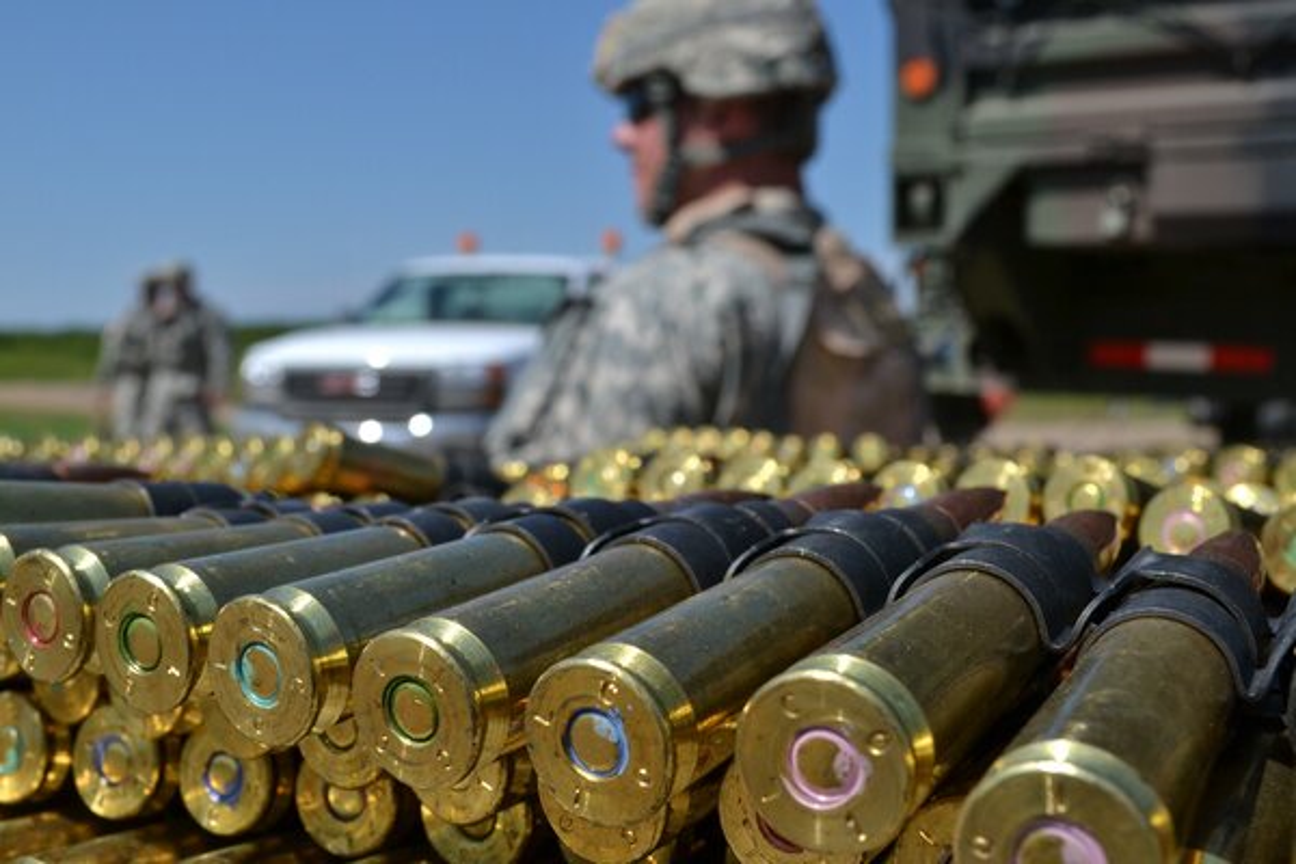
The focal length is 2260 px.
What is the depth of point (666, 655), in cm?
28.0
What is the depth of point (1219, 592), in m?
0.287
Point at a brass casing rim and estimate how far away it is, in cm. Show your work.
Location: (862, 726)
Edge pixels: (776, 677), (901, 826)
Size in pixels = √((901 - 776)² + (826 - 677)²) = 194 px
True size ≈ 2.3 cm
Distance = focal length · true size / size in pixels = 2260 · 2.3 / 194 = 26.8 cm
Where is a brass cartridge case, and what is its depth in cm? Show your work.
Location: (530, 631)
Edge pixels: (366, 739), (793, 502)
Size in pixels = √((793 - 366)² + (739 - 502)²) = 488 px
True size ≈ 6.2 cm
Distance = focal length · true size / size in pixels = 2260 · 6.2 / 488 = 28.7 cm
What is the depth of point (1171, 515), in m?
0.337
